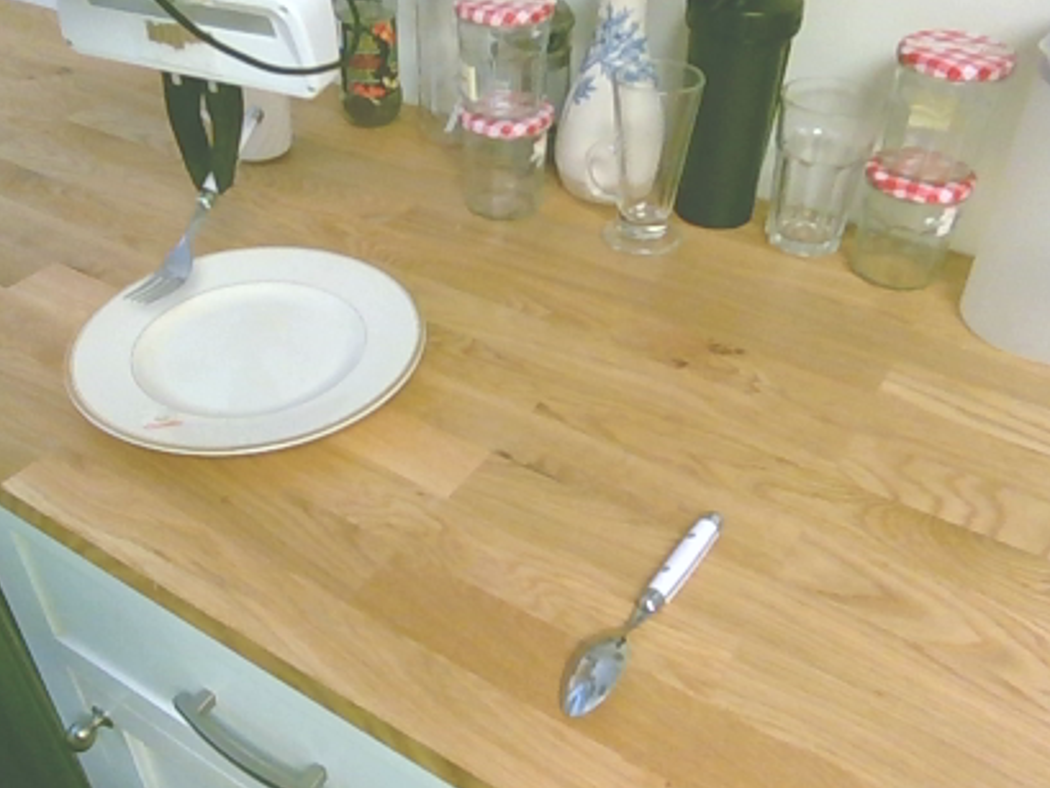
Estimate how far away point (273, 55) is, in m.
0.664
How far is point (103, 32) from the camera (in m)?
0.697
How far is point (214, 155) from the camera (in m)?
0.743
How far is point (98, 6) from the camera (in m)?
0.685
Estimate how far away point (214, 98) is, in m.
0.710
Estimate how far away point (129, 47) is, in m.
0.698
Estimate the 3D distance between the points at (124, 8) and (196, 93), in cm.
7.1
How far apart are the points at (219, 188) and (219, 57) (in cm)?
11.1
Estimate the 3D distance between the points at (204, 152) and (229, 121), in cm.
3.7
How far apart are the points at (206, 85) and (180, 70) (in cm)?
2.1
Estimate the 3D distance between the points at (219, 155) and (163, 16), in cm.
10.4
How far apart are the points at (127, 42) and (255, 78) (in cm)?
9.7
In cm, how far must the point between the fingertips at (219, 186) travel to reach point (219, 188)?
1.4
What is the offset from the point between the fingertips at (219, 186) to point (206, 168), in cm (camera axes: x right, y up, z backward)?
-0.5, 1.0, 1.7
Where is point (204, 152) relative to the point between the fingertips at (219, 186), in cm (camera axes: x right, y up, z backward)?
-0.5, 1.9, 2.6
